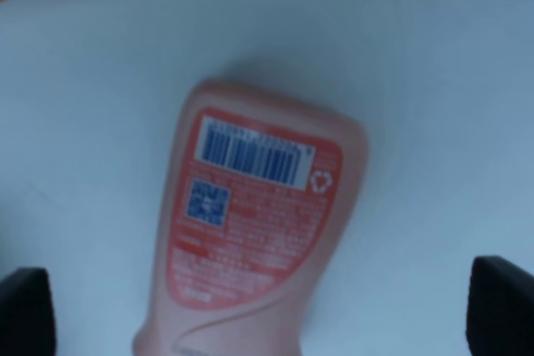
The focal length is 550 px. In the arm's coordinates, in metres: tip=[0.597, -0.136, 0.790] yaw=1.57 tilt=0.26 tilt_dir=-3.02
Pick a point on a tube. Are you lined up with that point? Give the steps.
Tube: at (256, 219)
Spot straight below the gripper: (260, 242)
Error right in the image ~ 0.000 m
Error up in the image ~ 0.007 m
Image right, in the arm's axes = (cos(yaw), sin(yaw)) = (cos(1.57), sin(1.57)) = (0.001, 1.000)
Image up, in the arm's axes = (-sin(yaw), cos(yaw)) = (-1.000, 0.001)
Move = error right * image right + error up * image up = 0.000 * (0.001, 1.000) + 0.007 * (-1.000, 0.001) = (-0.007, 0.000) m
Target = tip + move = (0.597, -0.136) + (-0.007, 0.000) = (0.590, -0.136) m
Length of the move = sqrt((-0.007)**2 + 0.000**2) = 0.007 m
Lined up (within 0.02 m)? 0.007 < 0.02, so yes
